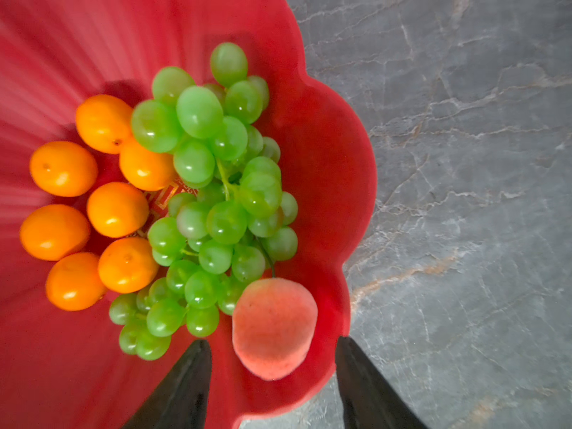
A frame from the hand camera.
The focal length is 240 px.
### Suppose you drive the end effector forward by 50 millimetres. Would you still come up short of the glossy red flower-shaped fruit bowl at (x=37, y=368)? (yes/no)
No.

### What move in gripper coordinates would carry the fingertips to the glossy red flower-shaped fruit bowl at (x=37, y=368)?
Go 0.136 metres left, 0.051 metres down and 0.027 metres forward.

